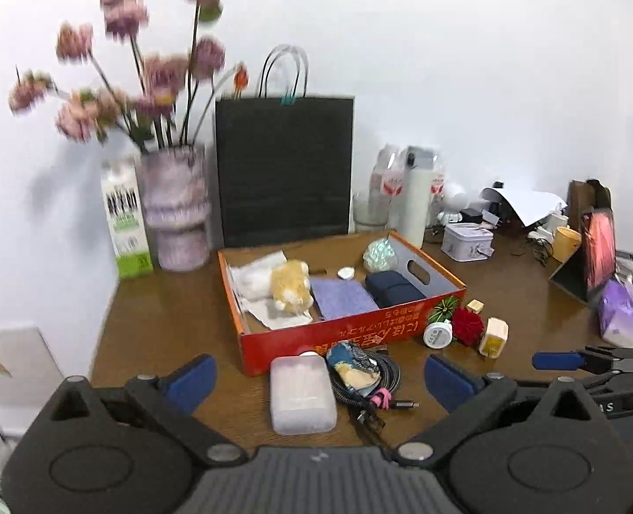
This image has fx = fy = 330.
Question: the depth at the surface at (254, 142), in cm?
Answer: approx. 54.8 centimeters

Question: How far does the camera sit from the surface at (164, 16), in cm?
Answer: approx. 46.1 centimeters

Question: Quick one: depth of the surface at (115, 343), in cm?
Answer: approx. 40.5 centimeters

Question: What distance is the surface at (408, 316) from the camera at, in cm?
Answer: approx. 40.8 centimeters

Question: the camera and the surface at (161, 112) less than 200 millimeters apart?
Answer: no

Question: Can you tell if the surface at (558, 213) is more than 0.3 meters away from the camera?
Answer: yes

